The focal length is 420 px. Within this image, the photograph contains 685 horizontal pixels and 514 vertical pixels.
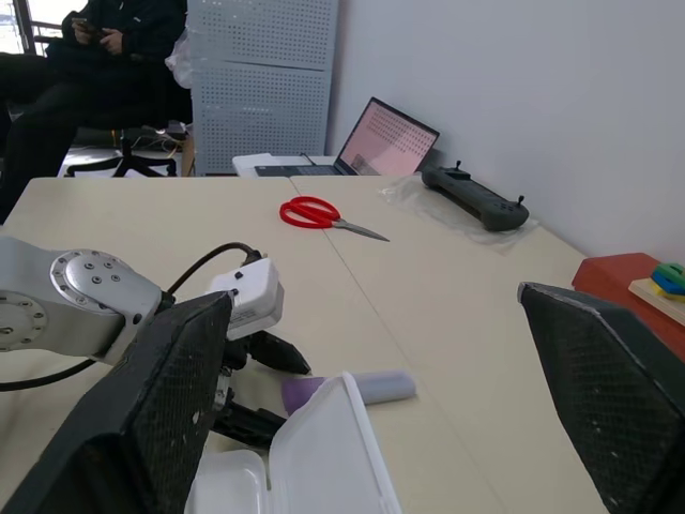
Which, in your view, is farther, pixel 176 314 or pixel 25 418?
pixel 25 418

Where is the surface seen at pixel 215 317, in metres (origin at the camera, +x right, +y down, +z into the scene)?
(-0.026, 0.013, 0.090)

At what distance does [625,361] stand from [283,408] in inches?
12.54

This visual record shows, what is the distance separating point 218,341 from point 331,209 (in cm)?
60.2

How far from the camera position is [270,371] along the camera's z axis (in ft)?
1.255

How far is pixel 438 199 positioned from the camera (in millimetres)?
784

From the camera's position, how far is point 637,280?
20.54 inches

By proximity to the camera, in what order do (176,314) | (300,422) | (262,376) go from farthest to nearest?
(262,376)
(300,422)
(176,314)

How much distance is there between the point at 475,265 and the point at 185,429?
1.922ft

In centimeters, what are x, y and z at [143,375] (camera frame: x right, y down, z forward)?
(-2.9, 1.8, 6.3)

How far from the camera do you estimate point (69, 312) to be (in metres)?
0.248

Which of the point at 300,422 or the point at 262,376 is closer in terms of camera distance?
the point at 300,422

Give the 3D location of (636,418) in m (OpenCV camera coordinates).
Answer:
(0.046, 0.025, 0.064)

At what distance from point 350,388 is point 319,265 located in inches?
12.13

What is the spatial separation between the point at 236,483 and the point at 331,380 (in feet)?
0.352

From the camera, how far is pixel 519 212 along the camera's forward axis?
73.2 centimetres

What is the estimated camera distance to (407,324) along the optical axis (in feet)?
1.549

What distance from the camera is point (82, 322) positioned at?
25.5 centimetres

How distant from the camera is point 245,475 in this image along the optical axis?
0.985 ft

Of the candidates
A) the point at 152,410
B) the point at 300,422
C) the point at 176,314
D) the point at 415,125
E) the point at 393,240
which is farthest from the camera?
the point at 415,125

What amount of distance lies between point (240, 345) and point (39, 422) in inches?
6.07

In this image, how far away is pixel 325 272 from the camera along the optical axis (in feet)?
1.756

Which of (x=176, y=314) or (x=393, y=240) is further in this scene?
(x=393, y=240)
